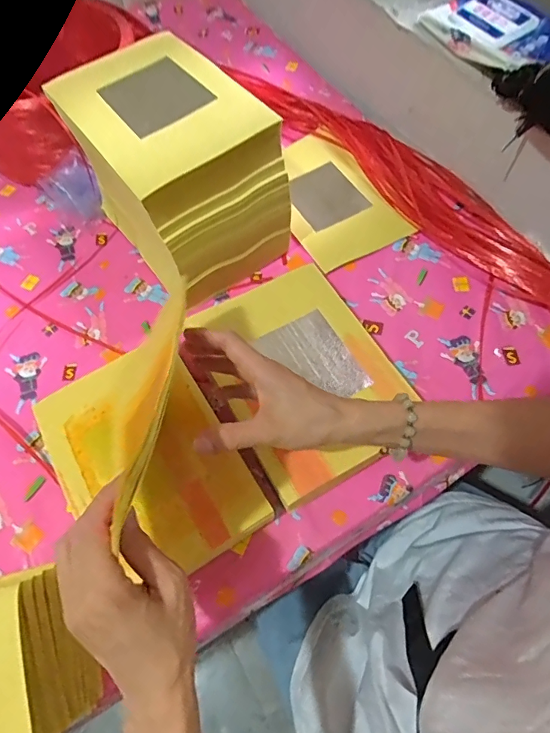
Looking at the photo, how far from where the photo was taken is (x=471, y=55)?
52.1 centimetres

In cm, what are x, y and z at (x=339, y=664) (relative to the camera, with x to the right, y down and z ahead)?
(6.9, 32.1, 49.2)

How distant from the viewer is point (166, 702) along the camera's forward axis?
0.887ft

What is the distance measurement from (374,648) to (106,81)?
25.80 inches

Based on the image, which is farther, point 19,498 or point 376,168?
point 376,168

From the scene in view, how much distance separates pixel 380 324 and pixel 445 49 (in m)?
0.346

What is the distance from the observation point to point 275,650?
56.4 centimetres

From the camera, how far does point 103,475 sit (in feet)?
1.428

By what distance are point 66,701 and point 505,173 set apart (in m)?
0.674

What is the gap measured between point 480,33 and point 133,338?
52.3 cm

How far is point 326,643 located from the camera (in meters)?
0.508

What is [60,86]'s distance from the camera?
492mm

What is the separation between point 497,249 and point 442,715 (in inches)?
18.25

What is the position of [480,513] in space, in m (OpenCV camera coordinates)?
(0.258, 0.184, 0.573)

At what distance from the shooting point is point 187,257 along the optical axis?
48.6 cm

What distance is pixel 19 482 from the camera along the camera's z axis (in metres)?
0.469

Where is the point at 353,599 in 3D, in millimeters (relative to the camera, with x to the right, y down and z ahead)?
(96, 287, 563)

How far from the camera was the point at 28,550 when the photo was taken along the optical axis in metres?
0.442

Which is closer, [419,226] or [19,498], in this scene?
[19,498]

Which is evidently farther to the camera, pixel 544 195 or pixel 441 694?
pixel 544 195

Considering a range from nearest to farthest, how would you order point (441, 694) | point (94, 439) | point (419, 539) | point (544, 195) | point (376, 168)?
1. point (441, 694)
2. point (94, 439)
3. point (544, 195)
4. point (419, 539)
5. point (376, 168)

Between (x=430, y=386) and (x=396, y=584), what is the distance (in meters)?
0.236

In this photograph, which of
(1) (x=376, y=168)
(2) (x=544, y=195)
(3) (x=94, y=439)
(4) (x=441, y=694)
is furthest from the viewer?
(1) (x=376, y=168)
